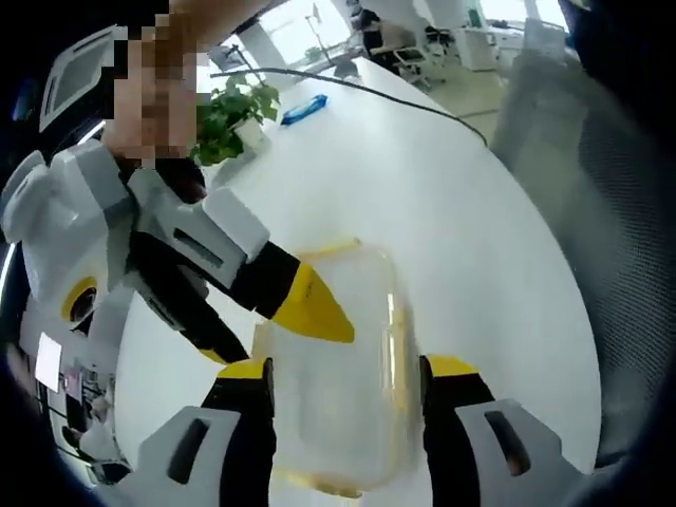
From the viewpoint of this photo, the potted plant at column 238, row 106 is 0.502 meters away.
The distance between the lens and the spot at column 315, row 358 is 0.210 meters.
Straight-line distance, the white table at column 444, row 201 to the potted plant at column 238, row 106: 0.627 meters.
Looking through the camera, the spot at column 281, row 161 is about 0.503 meters away.
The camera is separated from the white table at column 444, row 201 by 0.249 meters.
